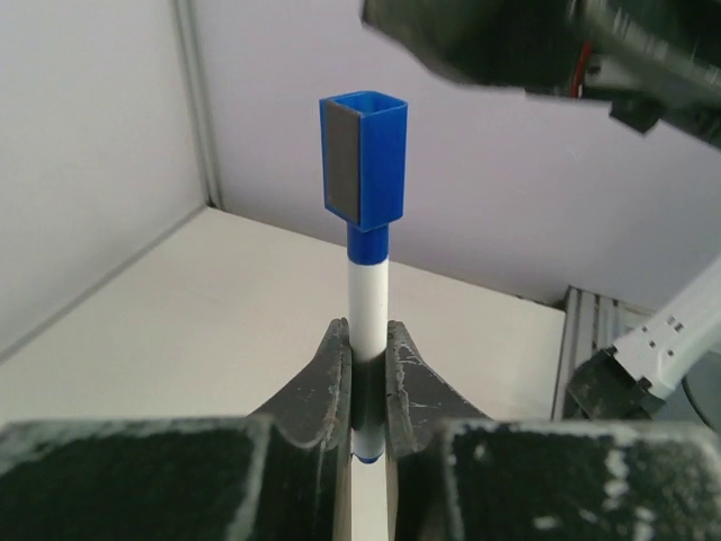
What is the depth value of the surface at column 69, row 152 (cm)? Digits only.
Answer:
70.5
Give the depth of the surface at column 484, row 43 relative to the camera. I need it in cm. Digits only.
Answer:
19.8
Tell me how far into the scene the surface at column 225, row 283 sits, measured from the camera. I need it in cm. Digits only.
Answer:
81.2
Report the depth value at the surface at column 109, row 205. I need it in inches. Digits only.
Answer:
31.4
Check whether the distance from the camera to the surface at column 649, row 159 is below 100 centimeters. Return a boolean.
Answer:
true
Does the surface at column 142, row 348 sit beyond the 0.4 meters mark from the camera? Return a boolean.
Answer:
true
